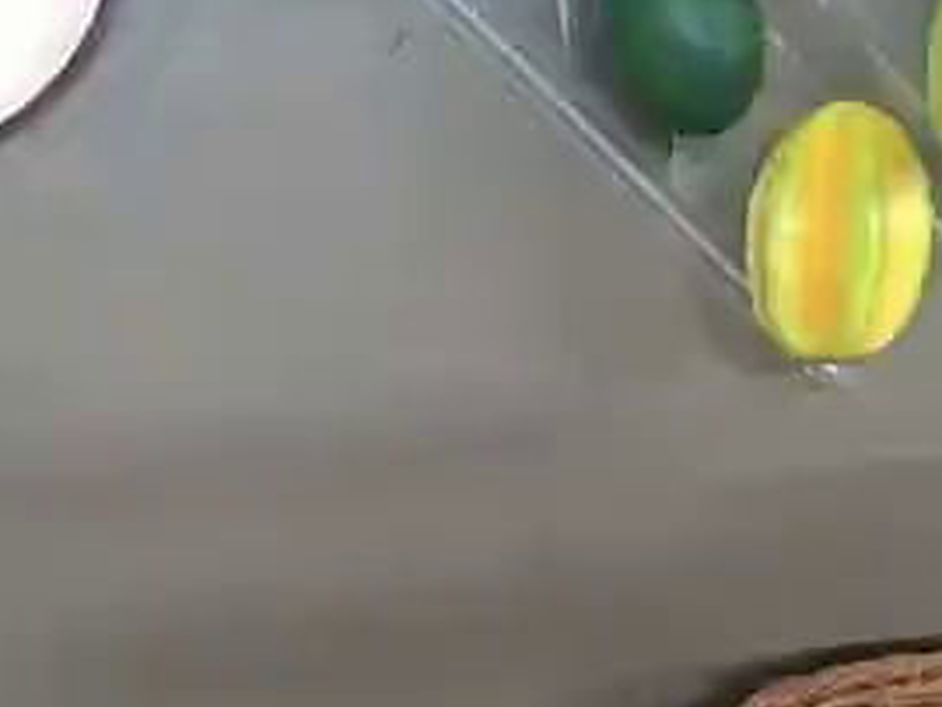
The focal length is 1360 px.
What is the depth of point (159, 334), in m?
0.610
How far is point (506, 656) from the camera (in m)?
0.652
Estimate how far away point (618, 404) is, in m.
0.627
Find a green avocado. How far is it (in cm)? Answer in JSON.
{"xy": [684, 36], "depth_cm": 51.1}
